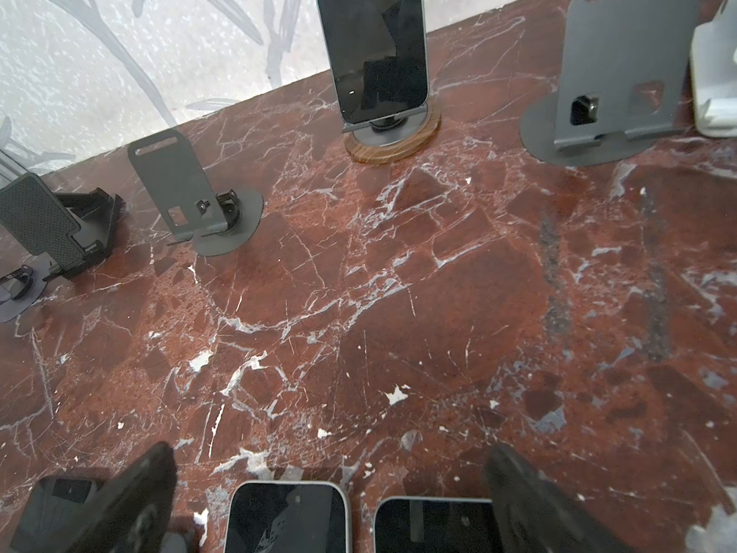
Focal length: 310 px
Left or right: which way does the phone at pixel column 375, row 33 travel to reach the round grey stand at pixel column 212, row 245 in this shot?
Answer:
left
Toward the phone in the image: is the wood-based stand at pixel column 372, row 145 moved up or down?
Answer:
up
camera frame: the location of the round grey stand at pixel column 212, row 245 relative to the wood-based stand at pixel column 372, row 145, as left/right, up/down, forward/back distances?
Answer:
6.3 inches left, 3.4 inches down and 0.9 inches forward
